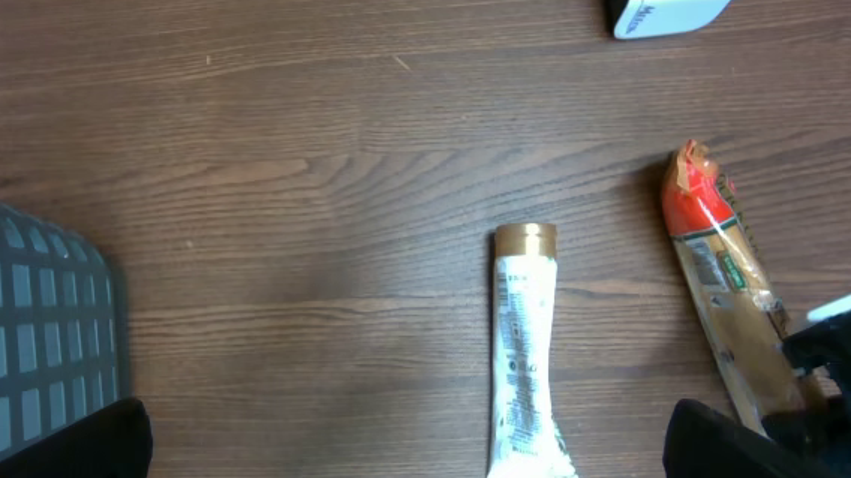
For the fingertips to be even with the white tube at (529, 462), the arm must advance 19 centimeters.
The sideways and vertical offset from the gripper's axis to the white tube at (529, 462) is 10 centimeters to the right and 23 centimeters down.
